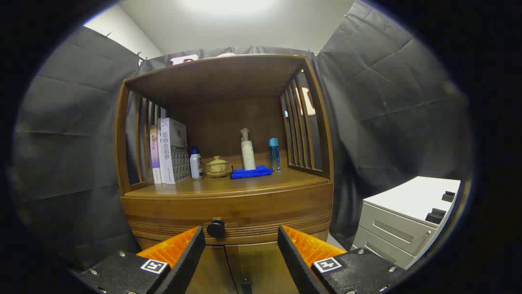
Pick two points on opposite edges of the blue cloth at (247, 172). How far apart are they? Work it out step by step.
Real size ≈ 13.4 cm
Edge pixels: (230, 175), (271, 169)
Size in the image = sqrt((271 - 230)^2 + (175 - 169)^2) = 41 px
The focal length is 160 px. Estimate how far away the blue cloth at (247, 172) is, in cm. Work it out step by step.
Depth = focal length * real size / size in the image = 160 * 13.4 / 41 = 52.3 cm
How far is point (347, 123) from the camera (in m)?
0.950
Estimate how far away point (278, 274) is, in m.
0.332
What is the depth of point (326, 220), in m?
0.322
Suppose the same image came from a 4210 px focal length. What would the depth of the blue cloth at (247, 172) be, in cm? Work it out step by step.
Depth = focal length * real size / size in the image = 4210 * 13.4 / 41 = 1376.0 cm
